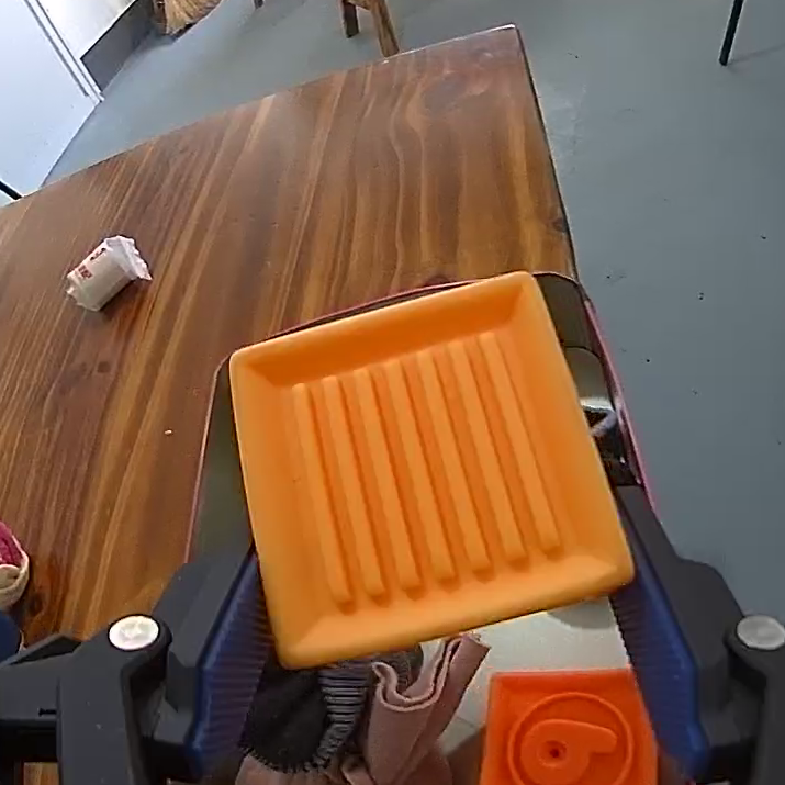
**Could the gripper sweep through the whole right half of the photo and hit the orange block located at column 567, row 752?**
yes

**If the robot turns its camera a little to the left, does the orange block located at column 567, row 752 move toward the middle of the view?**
no

